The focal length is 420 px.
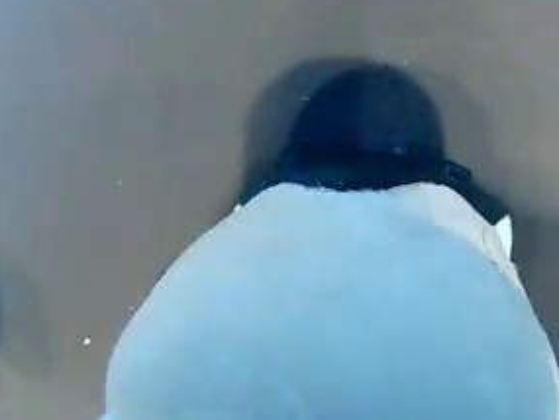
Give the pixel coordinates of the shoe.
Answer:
(332, 377)

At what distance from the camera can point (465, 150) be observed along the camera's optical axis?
0.417ft

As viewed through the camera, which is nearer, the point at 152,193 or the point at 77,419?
the point at 152,193

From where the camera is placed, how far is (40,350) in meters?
0.184

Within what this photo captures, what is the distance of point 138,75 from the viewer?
0.155m

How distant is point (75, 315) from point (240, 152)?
11.2 cm

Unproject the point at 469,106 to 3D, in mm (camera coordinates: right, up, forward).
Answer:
(63, 34, 125)

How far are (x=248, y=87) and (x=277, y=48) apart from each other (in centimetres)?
1.8

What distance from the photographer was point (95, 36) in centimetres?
16.0

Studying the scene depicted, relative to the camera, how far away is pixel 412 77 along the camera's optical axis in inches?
5.10

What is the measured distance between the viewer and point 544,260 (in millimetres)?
123

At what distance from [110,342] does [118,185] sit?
0.070 meters

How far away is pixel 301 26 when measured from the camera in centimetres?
13.8

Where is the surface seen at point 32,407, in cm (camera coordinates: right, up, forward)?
(-14.9, -11.7, 19.3)

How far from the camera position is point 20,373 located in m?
0.192

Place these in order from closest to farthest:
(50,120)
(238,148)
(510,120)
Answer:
1. (510,120)
2. (238,148)
3. (50,120)

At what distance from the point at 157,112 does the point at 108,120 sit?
0.98 inches

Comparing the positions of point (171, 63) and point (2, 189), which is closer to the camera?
point (171, 63)
